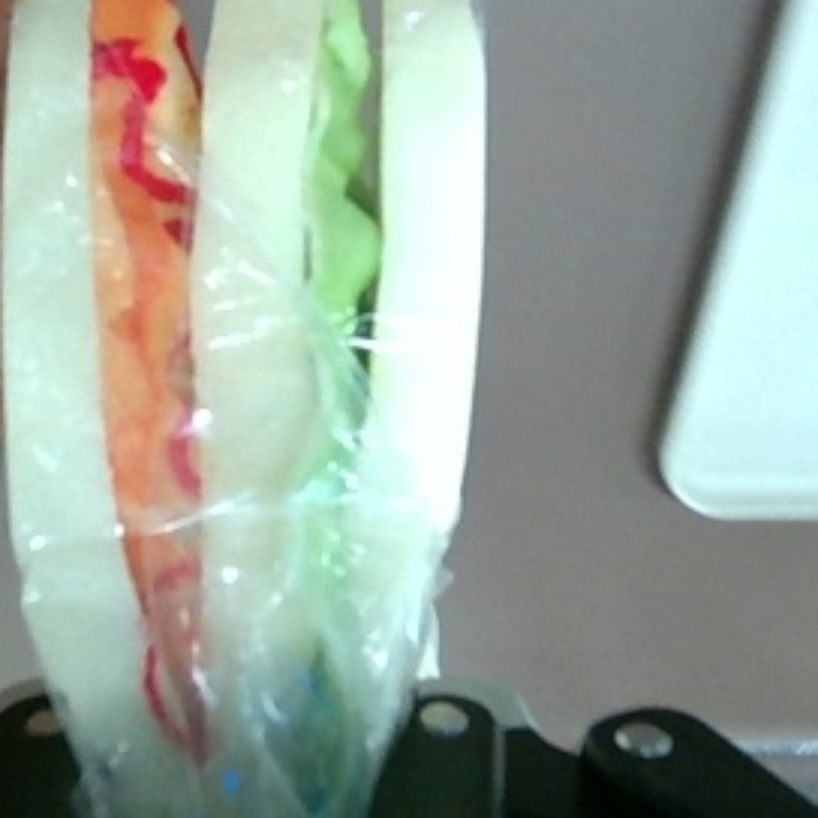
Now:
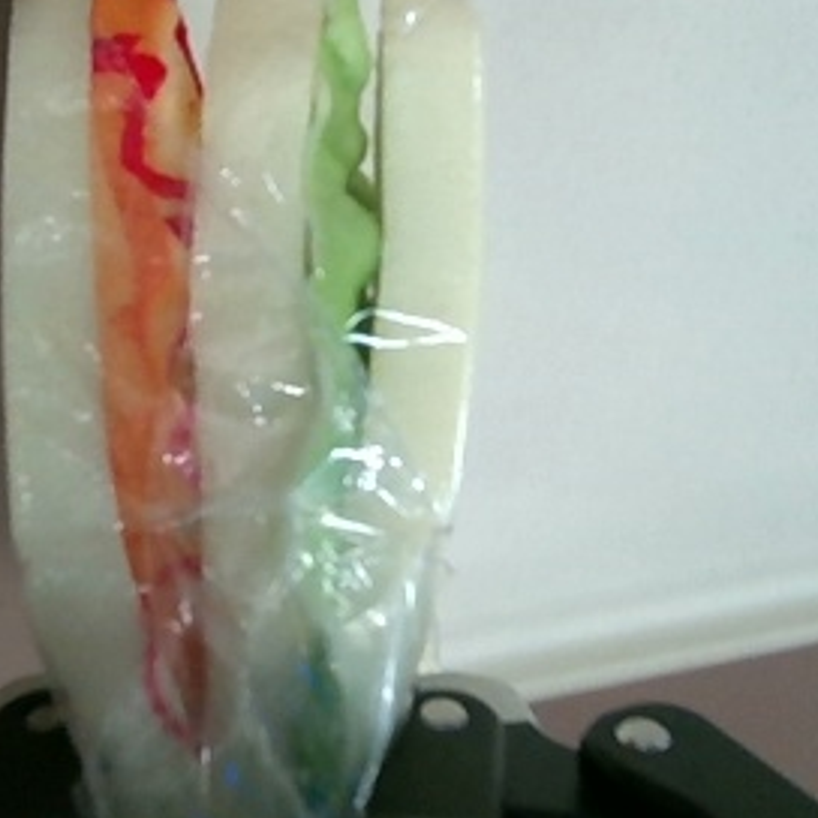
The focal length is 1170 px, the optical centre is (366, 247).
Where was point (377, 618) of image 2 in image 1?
moved
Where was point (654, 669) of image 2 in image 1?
out of view
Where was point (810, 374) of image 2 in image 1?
out of view
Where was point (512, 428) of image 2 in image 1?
out of view
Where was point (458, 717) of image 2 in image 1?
on the gripper
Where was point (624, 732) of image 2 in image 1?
on the gripper
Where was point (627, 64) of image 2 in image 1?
out of view
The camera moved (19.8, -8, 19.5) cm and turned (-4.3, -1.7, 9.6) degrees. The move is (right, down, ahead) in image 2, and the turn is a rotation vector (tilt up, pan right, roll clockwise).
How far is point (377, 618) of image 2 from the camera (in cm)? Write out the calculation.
In image 1: it moved, so can't triangulate
Estimated depth ~ 10.9 cm
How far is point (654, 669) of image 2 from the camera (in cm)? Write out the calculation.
In image 1: out of view, so can't triangulate
Estimated depth ~ 32.6 cm
